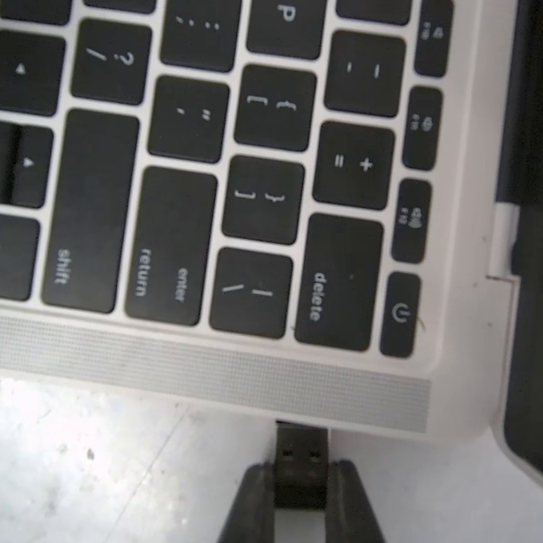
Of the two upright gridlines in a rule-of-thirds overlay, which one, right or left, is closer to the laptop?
left
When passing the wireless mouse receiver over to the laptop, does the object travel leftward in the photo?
yes
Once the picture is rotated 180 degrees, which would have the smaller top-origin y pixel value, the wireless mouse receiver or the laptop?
the wireless mouse receiver
